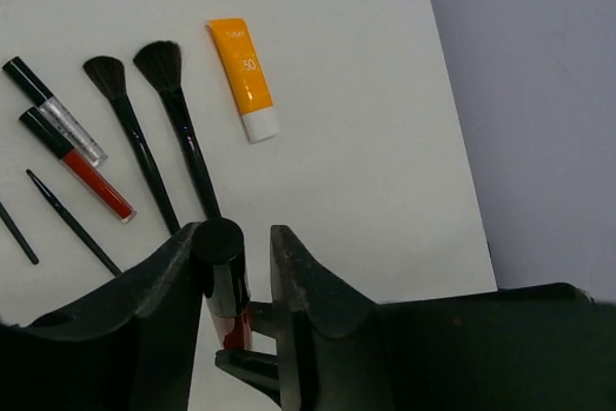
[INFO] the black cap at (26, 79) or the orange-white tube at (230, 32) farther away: The orange-white tube.
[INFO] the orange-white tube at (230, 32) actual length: 5 in.
